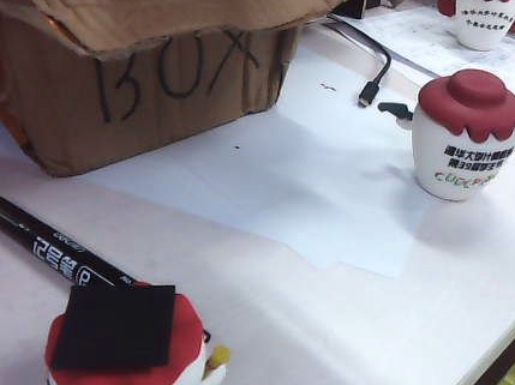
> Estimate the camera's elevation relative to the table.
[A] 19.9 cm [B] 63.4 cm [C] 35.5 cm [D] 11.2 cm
A
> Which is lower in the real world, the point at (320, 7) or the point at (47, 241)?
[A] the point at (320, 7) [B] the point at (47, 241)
B
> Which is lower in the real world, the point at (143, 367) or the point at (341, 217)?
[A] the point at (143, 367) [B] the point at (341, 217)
B
